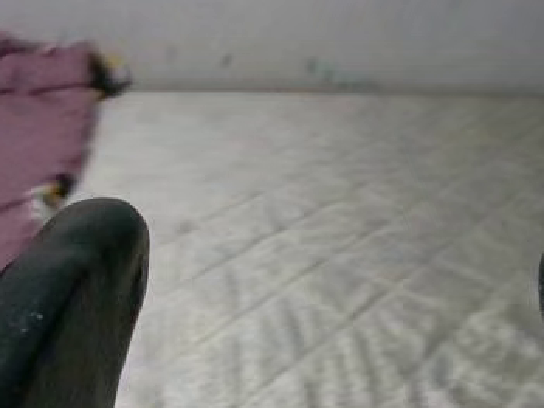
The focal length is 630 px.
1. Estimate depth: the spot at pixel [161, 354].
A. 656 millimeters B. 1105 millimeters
A
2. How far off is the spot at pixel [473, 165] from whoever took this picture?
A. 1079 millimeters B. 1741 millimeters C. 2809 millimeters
A
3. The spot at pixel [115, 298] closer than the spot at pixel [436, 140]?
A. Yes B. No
A
